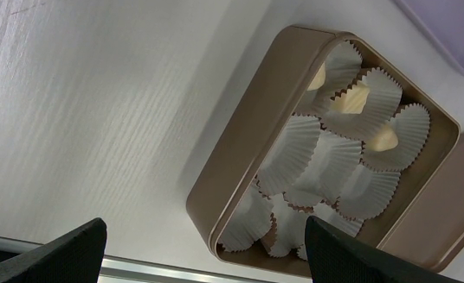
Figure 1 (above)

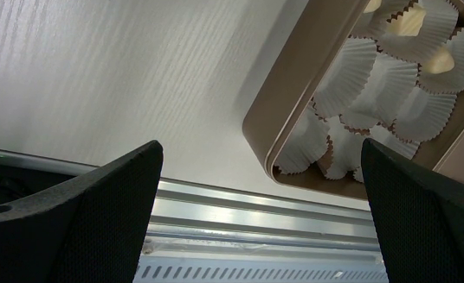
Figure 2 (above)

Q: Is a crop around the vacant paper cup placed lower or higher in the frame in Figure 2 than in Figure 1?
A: higher
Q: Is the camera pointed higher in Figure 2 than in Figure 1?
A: no
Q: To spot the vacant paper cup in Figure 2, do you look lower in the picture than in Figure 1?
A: no
